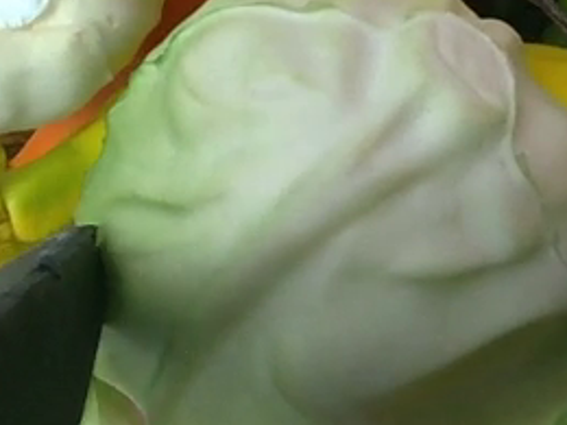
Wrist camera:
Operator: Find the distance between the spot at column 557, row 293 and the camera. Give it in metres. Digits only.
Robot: 0.129
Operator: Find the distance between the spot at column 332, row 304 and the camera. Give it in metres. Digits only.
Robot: 0.127
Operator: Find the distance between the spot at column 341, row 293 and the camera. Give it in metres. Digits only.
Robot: 0.126
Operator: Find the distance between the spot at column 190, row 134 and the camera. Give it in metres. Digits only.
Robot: 0.132
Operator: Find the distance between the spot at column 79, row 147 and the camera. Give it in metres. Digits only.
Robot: 0.184
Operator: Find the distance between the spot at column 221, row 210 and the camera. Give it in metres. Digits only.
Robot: 0.129
